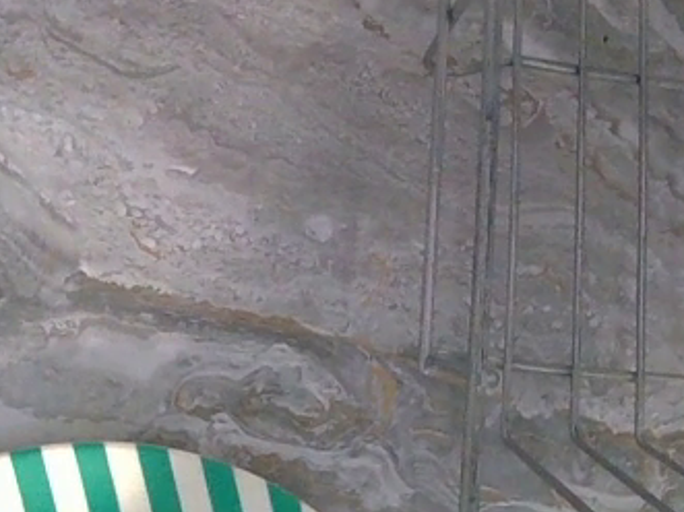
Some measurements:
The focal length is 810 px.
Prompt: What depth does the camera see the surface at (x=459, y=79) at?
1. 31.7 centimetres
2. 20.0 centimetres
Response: 1

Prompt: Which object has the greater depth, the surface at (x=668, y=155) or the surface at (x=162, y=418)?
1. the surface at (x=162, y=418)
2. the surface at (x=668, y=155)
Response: 2

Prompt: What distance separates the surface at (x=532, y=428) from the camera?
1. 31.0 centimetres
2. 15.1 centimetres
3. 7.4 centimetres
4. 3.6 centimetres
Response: 1

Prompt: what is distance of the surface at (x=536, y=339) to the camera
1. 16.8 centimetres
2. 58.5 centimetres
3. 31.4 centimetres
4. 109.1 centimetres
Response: 3

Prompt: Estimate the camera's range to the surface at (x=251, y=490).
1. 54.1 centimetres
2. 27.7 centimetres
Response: 2

